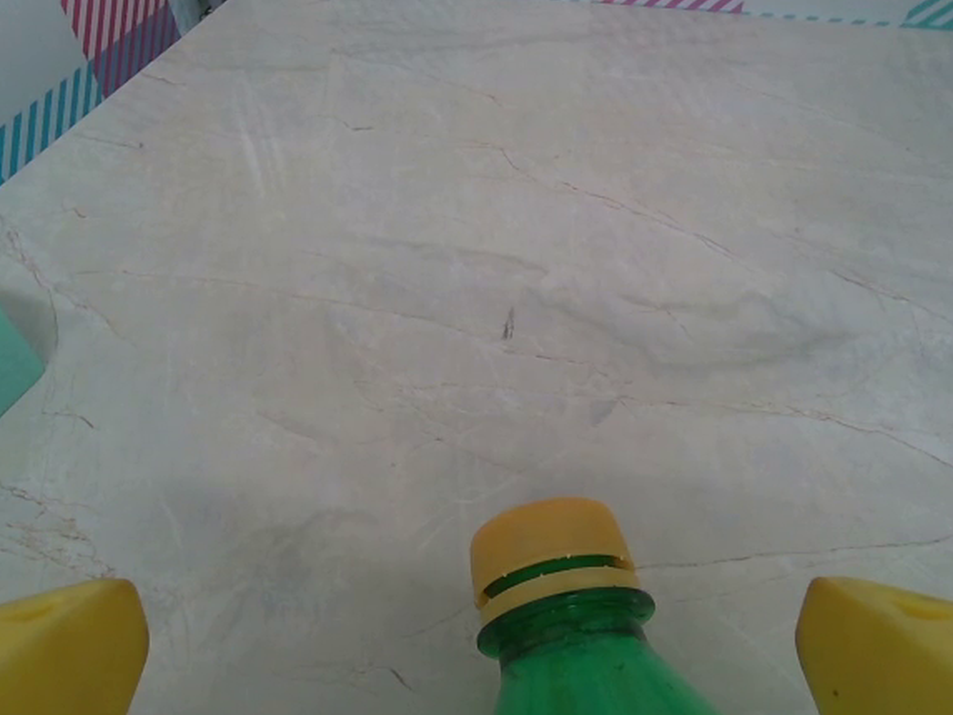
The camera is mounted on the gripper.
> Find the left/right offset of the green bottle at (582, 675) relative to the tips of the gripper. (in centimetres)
right 1.7
